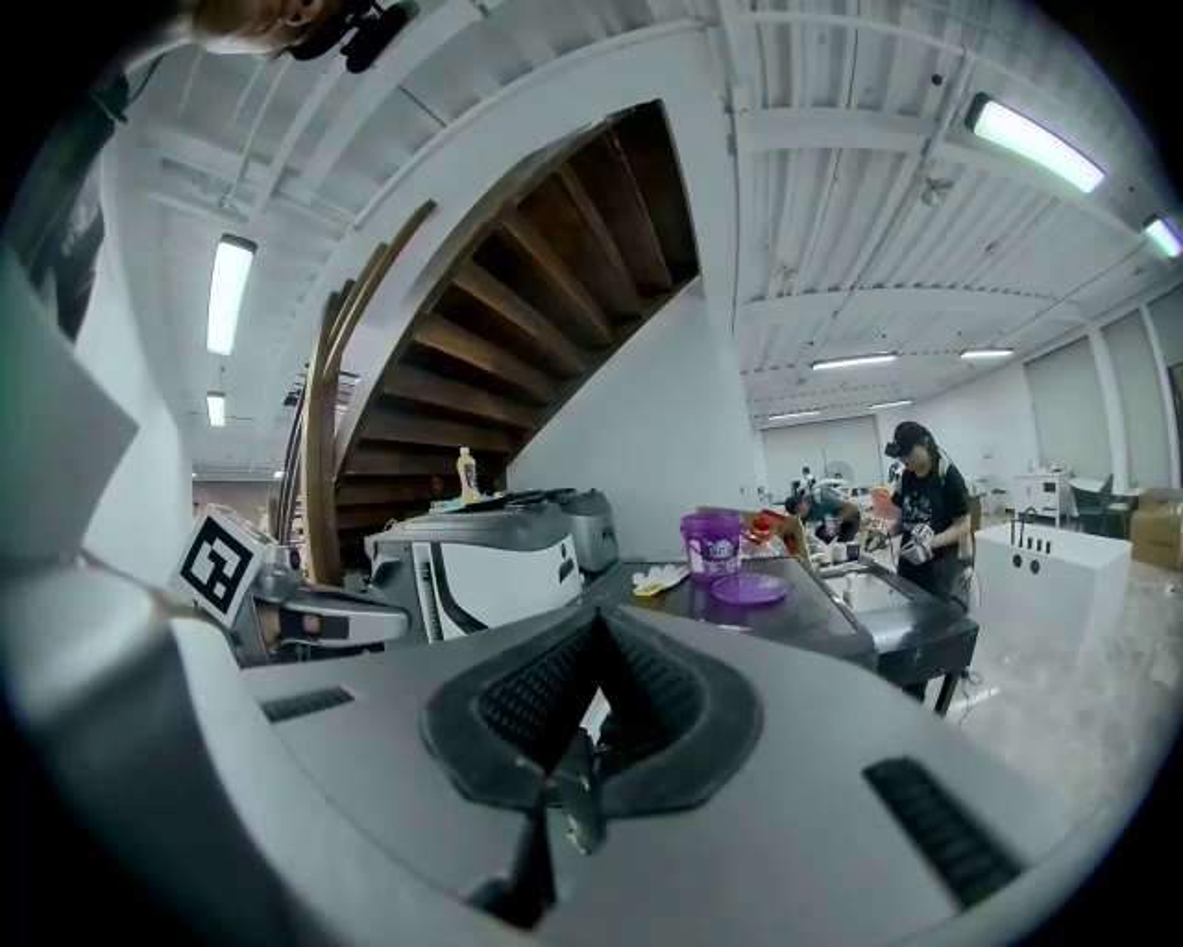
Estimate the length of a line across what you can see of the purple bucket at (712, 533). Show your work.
Real size ≈ 13.1 cm
Edge pixels: (686, 547), (738, 547)
Apparent size = 738 - 686 = 52 px
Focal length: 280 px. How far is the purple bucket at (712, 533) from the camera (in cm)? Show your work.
Distance = focal length * real size / apparent size = 280 * 13.1 / 52 = 70.5 cm
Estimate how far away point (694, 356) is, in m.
1.74
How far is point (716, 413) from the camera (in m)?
1.70
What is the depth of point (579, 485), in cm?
198.5
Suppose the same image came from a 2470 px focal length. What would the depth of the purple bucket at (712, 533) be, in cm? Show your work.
Distance = focal length * real size / apparent size = 2470 * 13.1 / 52 = 622.2 cm
